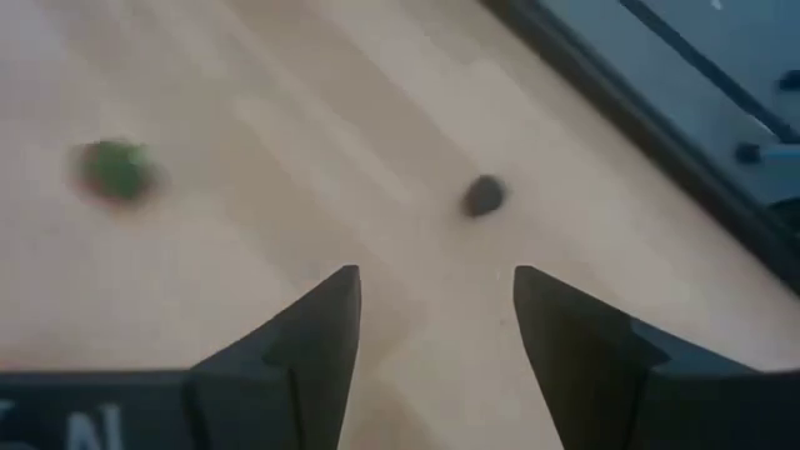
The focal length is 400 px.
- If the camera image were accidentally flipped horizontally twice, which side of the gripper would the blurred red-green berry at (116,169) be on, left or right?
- Left
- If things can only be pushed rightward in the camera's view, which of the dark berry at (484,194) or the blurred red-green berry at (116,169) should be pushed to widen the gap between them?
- The dark berry
